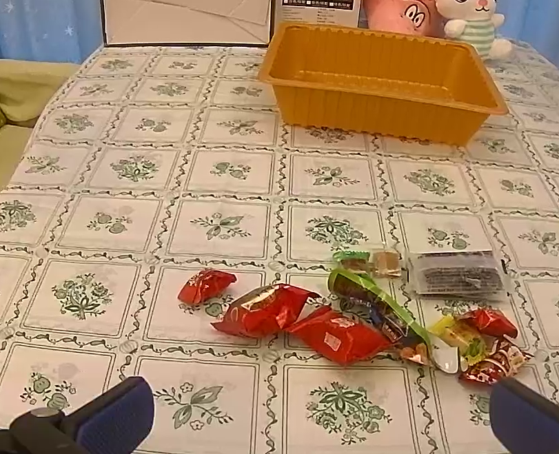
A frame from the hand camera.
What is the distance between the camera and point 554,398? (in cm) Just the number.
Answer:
31.9
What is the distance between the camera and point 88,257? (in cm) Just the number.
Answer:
41.9
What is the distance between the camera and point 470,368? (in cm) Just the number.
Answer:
33.6
